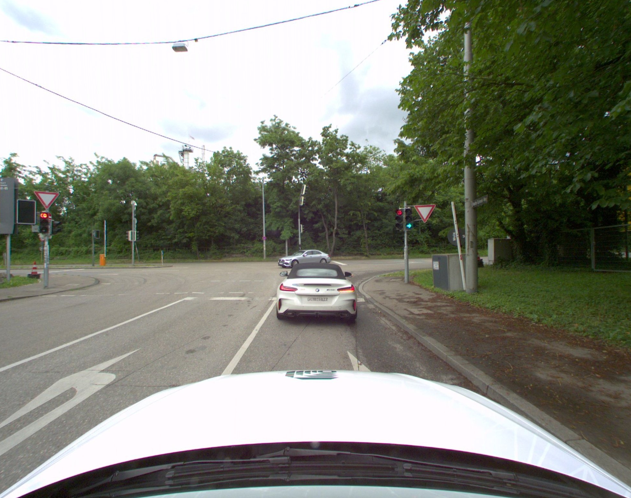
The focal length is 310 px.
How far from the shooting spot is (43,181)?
40254mm

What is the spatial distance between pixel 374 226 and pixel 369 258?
15.5 feet

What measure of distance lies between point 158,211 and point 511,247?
116 ft

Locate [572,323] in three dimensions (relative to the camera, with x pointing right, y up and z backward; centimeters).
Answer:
(449, -130, -560)

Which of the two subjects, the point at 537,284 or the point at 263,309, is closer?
the point at 263,309

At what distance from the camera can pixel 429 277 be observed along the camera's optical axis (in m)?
14.3

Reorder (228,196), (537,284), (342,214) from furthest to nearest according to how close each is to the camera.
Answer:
(342,214), (228,196), (537,284)

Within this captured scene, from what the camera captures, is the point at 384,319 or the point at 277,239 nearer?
the point at 384,319

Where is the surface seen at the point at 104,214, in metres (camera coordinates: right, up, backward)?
(-24.89, 3.97, -36.05)

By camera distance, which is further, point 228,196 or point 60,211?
point 60,211

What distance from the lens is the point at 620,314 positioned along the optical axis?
5963mm

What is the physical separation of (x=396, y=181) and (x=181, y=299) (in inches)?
449

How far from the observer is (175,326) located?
6.46 meters

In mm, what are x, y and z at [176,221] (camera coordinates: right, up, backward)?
(-16983, 3225, -37546)

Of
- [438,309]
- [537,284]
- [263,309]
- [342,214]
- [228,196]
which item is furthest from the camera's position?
[342,214]

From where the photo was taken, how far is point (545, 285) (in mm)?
9903

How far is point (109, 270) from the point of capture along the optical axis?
24833 mm

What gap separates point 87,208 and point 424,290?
155 feet

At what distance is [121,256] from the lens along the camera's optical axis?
126 ft

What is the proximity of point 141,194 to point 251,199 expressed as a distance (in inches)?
571

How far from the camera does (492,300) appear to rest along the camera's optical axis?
8.18m

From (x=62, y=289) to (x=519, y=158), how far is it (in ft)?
55.0

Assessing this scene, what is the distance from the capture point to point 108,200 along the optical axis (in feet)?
124
